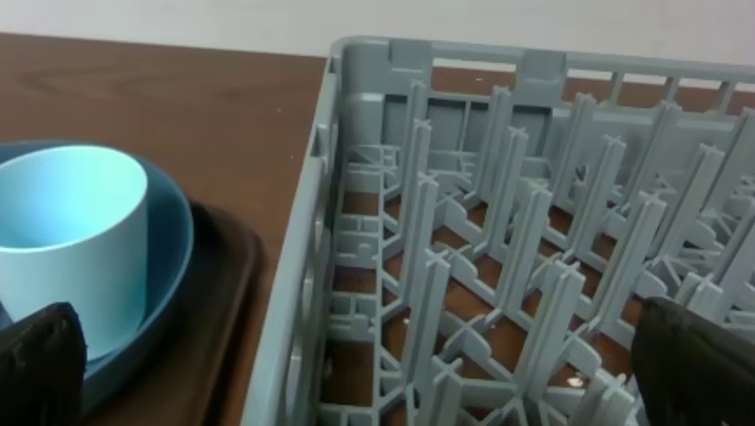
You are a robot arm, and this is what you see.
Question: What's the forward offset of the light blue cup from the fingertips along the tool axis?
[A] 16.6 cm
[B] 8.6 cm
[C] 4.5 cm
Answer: A

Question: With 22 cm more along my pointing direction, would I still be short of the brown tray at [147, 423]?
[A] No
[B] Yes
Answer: A

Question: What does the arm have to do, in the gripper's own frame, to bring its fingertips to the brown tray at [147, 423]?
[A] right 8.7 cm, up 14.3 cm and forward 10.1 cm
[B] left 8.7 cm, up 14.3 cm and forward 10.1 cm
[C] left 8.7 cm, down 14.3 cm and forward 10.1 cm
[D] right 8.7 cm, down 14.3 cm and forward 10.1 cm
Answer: C

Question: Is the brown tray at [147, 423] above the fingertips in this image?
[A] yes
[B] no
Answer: B

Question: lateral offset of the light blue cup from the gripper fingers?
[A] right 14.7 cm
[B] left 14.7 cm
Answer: B

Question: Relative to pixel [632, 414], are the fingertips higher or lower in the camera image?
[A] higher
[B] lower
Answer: A

